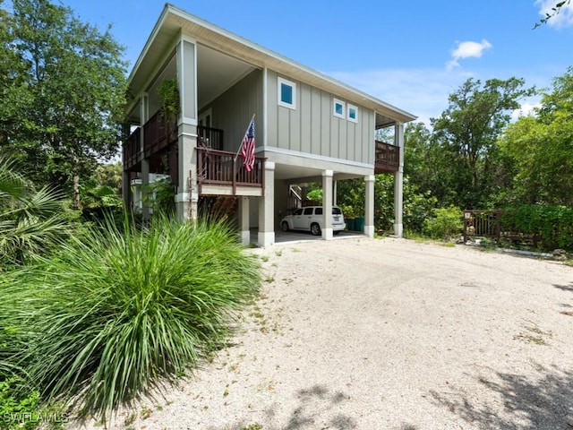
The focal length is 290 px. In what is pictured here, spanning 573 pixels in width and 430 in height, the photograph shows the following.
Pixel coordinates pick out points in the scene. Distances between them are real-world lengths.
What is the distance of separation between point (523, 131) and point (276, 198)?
12.8m

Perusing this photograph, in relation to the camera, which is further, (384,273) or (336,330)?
(384,273)

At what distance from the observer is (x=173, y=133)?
370 inches

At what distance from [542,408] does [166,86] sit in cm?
1052

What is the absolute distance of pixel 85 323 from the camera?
3.11 metres

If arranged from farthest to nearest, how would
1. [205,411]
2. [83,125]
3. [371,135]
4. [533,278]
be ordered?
[371,135] → [83,125] → [533,278] → [205,411]

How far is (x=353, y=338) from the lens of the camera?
400cm

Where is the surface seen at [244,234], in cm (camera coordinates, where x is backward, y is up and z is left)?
(-1055, -71, 152)

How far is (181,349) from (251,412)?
1038mm

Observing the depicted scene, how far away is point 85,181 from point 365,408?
1388 centimetres

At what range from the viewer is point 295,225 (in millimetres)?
16016

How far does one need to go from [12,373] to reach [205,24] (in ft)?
29.4

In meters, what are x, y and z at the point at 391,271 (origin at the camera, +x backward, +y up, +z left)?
(-7.41, -1.46, -2.71)

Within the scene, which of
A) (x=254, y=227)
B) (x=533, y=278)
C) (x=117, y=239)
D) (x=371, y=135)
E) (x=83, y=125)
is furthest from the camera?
(x=254, y=227)

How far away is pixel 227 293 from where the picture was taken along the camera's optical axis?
157 inches

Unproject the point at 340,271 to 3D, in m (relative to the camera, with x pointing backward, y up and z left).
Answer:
(-7.46, -1.47, -1.40)

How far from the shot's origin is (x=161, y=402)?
2.84 meters

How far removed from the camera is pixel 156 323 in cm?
314

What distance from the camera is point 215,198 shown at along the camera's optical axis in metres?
10.6

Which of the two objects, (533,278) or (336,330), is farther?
(533,278)

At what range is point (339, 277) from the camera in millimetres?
6984

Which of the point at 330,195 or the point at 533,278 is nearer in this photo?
the point at 533,278

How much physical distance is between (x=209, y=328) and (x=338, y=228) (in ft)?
36.1
